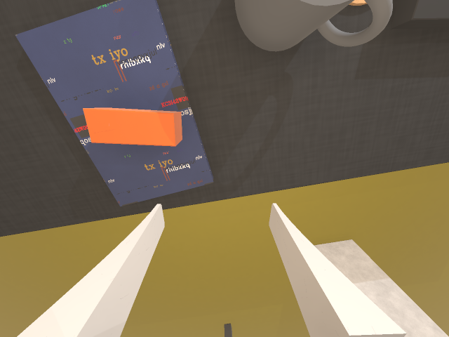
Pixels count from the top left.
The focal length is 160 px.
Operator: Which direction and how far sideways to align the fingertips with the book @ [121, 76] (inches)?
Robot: 4.0 to the left
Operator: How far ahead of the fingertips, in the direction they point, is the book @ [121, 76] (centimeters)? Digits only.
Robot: 11.6
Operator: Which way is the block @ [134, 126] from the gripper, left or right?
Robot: left
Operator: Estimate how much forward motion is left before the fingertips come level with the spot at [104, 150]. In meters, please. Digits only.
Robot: 0.114
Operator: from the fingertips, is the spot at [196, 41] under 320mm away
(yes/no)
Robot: Yes
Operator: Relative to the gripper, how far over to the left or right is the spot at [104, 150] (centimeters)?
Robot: 14.3 to the left
